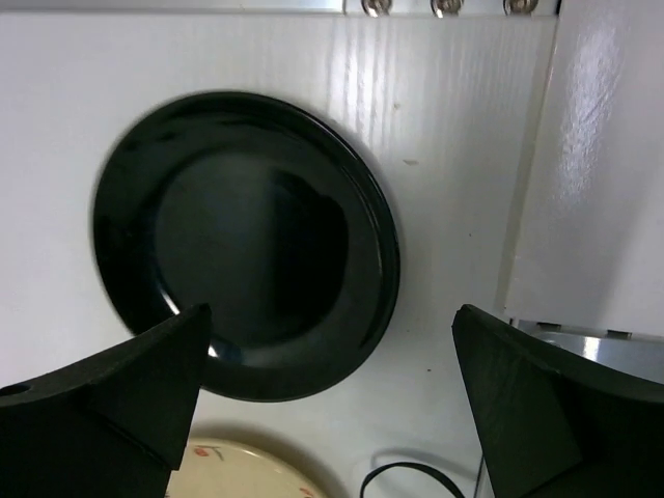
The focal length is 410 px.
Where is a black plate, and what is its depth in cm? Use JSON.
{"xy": [236, 204], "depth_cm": 18.9}
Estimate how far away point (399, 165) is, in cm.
17.2
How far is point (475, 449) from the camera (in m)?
0.21
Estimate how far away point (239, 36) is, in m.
0.17
